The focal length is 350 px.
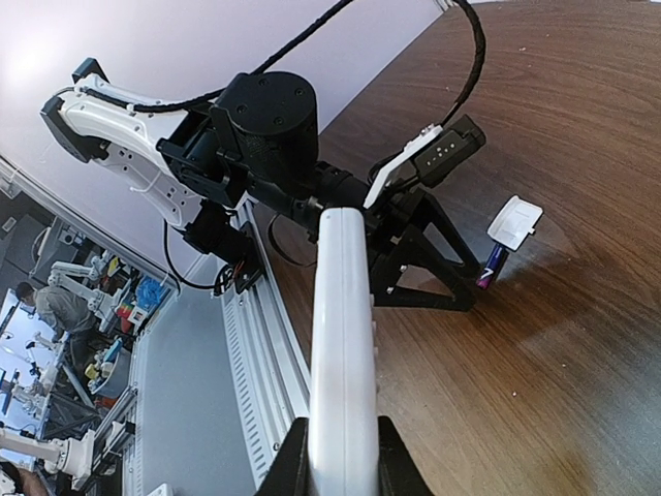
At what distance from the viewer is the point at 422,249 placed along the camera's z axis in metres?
0.225

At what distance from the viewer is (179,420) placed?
0.511 meters

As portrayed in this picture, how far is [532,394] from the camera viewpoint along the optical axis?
0.692 ft

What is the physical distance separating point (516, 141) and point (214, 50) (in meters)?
0.629

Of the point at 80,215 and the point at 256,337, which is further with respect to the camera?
the point at 80,215

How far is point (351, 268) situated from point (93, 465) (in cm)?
100.3

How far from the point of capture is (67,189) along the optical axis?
65.0 cm

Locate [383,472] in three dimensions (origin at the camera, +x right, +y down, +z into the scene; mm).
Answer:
(10, 49, 64)

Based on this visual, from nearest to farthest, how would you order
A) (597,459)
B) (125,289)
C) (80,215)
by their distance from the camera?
(597,459) → (80,215) → (125,289)

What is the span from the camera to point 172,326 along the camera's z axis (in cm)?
74.4

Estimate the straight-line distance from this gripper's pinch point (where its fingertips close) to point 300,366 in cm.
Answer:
32.0

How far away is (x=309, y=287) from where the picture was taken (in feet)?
1.540

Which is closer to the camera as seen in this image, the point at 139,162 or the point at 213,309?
the point at 139,162

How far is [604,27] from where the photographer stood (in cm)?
32.0

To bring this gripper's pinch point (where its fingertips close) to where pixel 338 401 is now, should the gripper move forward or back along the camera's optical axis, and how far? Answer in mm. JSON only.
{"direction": "back", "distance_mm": 17}

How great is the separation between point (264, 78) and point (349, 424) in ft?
0.684

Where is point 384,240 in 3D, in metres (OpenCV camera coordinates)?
(0.034, -0.004, 0.242)

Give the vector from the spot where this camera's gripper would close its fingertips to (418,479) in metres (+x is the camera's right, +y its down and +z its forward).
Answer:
(0.016, -0.006, -0.032)

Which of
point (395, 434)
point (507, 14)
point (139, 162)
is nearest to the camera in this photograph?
point (395, 434)

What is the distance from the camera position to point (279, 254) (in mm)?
572

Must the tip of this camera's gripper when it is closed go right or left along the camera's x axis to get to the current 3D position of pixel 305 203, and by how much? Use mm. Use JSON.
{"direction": "left", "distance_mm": 25}

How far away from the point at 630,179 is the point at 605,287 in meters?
0.107

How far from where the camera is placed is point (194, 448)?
437 mm

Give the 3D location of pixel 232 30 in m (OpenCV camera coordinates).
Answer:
(-0.221, -0.464, 0.636)

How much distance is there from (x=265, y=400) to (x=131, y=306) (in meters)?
0.736

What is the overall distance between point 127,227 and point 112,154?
1.345ft

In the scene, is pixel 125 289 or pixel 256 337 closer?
pixel 256 337
